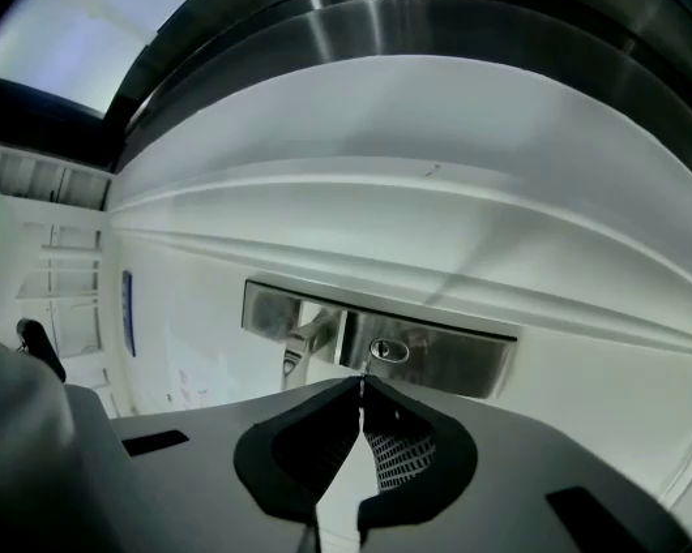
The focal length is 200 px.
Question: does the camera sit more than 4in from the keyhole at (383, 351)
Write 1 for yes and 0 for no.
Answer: 1

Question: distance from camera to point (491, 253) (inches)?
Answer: 5.4in.

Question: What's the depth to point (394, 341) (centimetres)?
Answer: 18.9cm.

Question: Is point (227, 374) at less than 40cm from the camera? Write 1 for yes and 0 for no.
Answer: 1

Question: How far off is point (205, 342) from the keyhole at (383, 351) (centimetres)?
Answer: 30.4cm.

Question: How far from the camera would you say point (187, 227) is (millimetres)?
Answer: 258mm.

